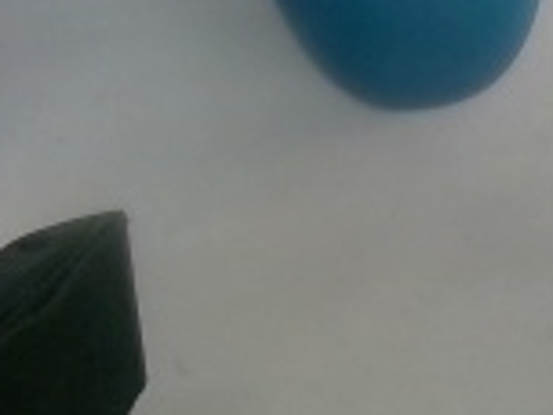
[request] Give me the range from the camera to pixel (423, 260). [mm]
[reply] approx. 301 mm
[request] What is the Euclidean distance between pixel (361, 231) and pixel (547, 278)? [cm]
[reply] approx. 7.5 cm
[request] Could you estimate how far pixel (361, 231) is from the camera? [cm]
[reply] approx. 30.1 cm
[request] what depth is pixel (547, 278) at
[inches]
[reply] approx. 11.7 in
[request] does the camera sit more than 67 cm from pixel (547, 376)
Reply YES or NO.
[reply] NO
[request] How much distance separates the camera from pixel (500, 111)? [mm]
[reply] approx. 287 mm
